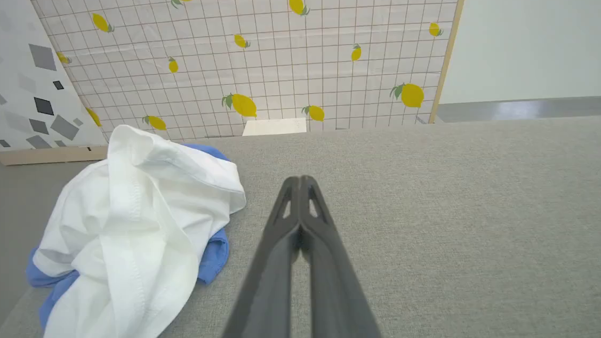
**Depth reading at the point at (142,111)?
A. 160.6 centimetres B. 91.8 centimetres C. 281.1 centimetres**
B

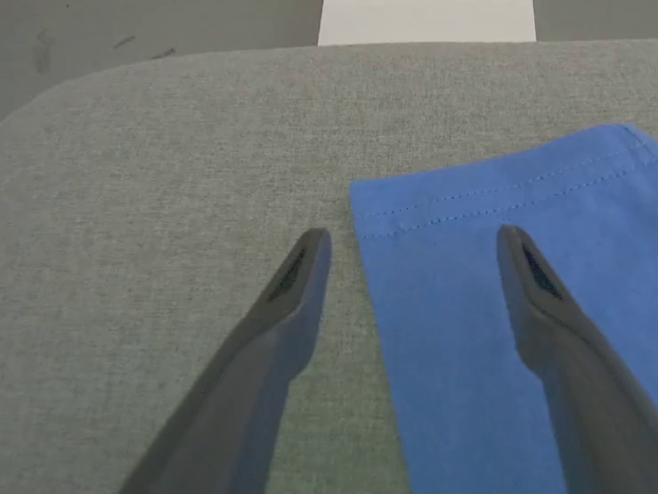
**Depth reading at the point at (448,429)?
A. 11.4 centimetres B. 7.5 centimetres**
A

